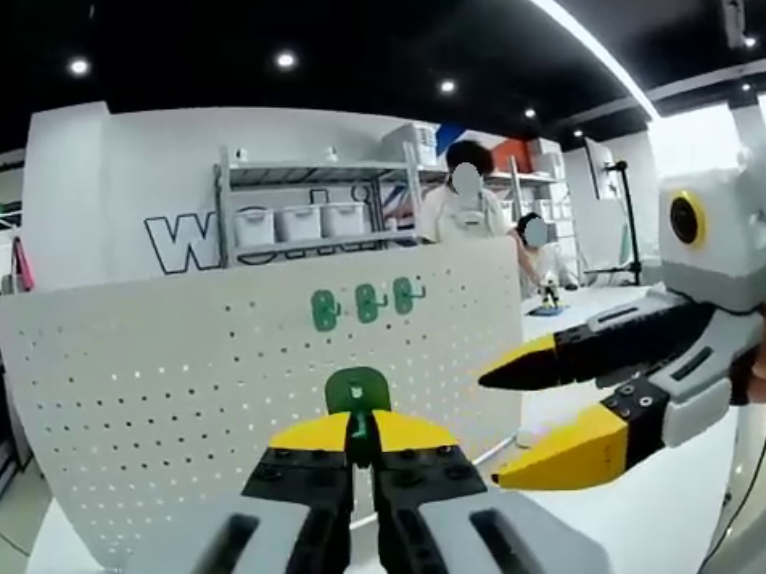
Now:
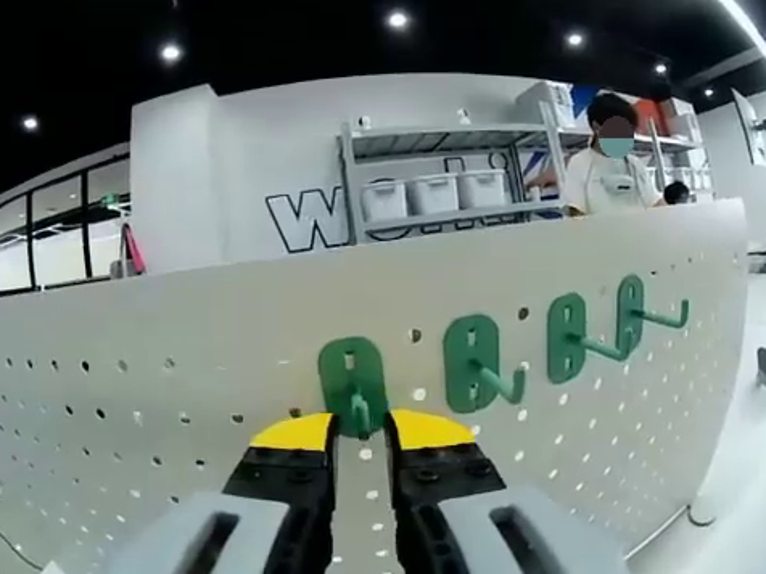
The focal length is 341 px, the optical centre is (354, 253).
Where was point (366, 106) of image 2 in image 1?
[243, 138]
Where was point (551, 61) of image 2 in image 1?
[424, 103]
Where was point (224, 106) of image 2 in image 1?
[116, 125]
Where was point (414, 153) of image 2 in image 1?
[283, 184]
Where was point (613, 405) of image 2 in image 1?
[400, 338]
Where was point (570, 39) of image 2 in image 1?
[444, 85]
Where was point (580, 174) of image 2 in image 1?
[433, 209]
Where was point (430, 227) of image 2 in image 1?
[294, 253]
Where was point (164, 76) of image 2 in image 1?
[67, 88]
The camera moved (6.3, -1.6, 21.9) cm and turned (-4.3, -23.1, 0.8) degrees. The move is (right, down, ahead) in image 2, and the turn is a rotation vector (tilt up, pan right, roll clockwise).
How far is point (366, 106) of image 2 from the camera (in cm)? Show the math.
In image 1: (243, 138)
Lens distortion: too large to triangulate
Depth ~ 259.1 cm
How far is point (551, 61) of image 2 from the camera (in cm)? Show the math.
In image 1: (424, 103)
Lens distortion: too large to triangulate
Depth ~ 257.0 cm
